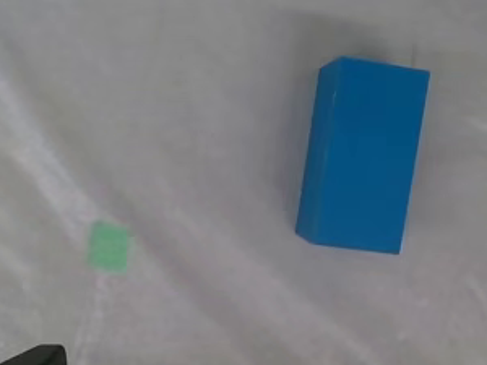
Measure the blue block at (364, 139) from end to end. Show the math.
True size ≈ 7.8 cm
Endpoints: (348, 246), (376, 62)
Size in pixels = √((376 − 348)² + (246 − 62)²) = 186 px
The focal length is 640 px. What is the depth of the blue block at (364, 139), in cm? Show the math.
Depth = focal length × true size ÷ size in pixels = 640 × 7.8 ÷ 186 = 26.8 cm
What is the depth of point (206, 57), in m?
0.293
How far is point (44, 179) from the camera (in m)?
0.293
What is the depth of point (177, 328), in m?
0.312
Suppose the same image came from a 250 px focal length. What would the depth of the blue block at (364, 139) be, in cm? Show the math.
Depth = focal length × true size ÷ size in pixels = 250 × 7.8 ÷ 186 = 10.5 cm
